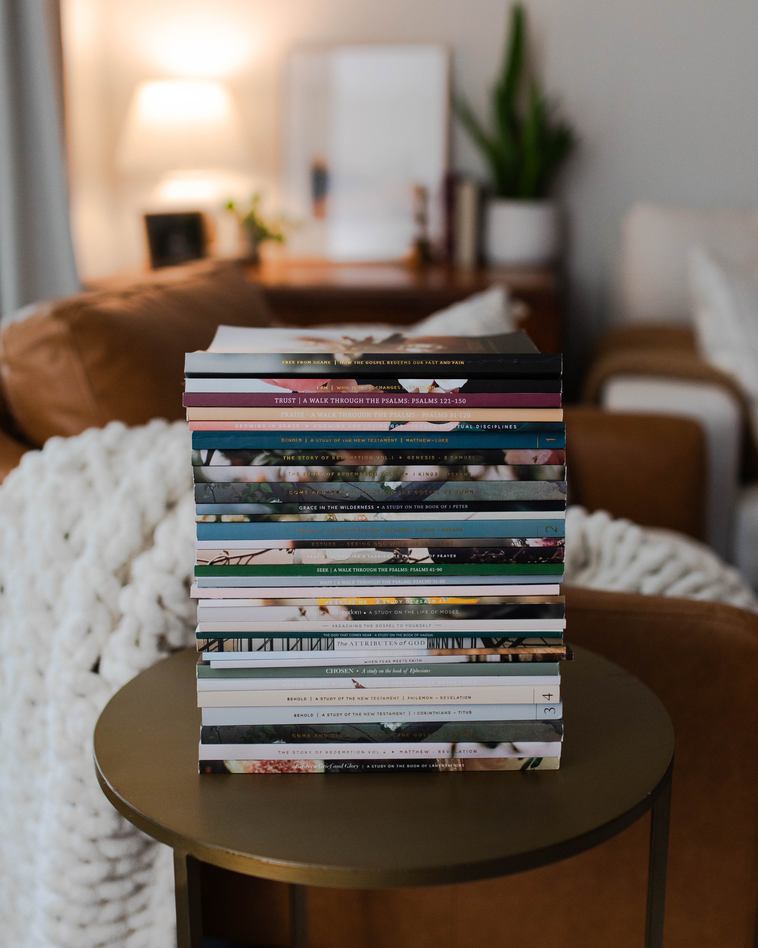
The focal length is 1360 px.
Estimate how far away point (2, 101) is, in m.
2.725
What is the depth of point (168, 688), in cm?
177.8
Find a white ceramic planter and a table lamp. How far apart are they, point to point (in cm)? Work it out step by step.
White ceramic planter: at (520, 232), depth: about 359.9 cm
Table lamp: at (180, 128), depth: about 349.5 cm
Difference across the image: about 92.0 cm
Depth difference = 359.9 - 349.5 = 10.4 cm
Distance = sqrt(difference across the image^2 + depth difference^2) = sqrt(92.0^2 + 10.4^2) = 92.6 cm
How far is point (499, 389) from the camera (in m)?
1.614
